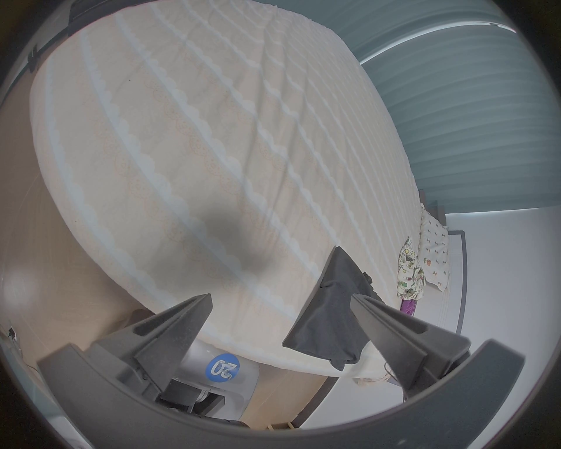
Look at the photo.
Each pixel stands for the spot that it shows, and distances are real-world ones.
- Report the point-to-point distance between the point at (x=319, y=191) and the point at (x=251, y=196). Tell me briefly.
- Close to 5.0 inches.
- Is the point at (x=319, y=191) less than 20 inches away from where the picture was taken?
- Yes.
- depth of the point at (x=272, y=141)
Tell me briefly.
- The camera is 7.9 inches from the point at (x=272, y=141).
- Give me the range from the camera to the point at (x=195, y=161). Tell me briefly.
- It's 5.6 inches away.
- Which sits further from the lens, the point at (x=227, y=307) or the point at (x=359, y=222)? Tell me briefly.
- the point at (x=359, y=222)
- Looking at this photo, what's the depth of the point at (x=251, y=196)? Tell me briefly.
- The point at (x=251, y=196) sits about 7.1 inches away.
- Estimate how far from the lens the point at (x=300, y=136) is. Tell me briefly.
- Depth: 9.2 inches.
